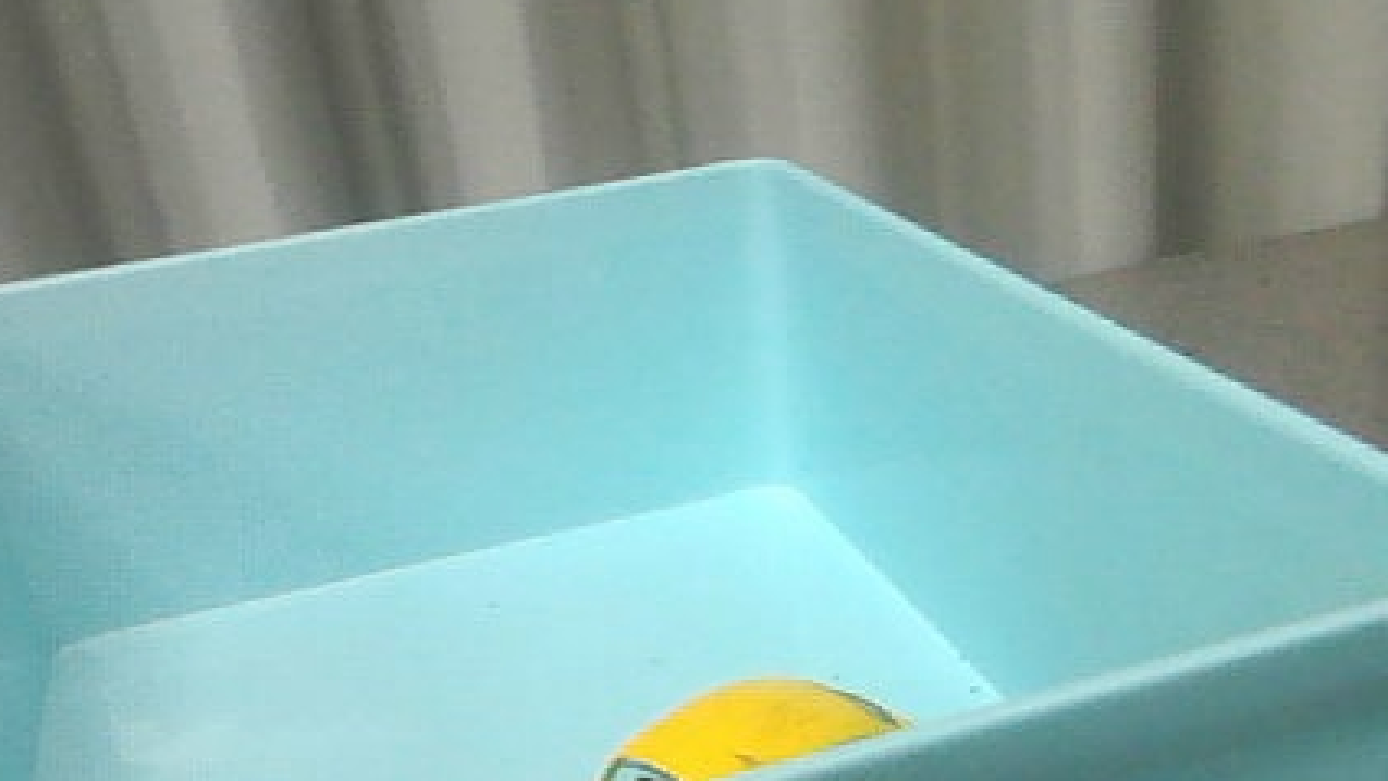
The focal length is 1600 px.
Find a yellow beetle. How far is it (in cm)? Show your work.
Location: (742, 727)
Edges: (608, 763), (853, 695)
Span in pixels = √((853 − 608)² + (763 − 695)²) = 254 px
True span ≈ 4.8 cm
Distance = focal length × true span ÷ span in pixels = 1600 × 4.8 ÷ 254 = 30.2 cm
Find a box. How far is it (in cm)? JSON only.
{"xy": [230, 599], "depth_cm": 45.1}
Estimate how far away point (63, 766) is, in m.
0.388
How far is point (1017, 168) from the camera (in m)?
0.674
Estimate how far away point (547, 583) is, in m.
0.452
